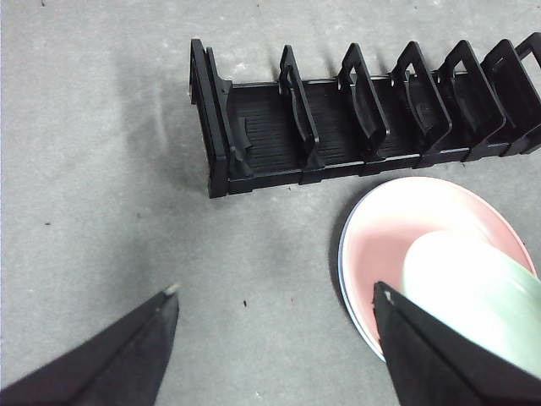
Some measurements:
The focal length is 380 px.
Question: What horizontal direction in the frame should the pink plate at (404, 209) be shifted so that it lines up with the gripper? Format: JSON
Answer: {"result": "left"}

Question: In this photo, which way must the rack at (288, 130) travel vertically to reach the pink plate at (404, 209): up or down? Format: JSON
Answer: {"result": "down"}

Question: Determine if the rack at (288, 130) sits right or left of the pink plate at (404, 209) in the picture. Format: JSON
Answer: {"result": "left"}

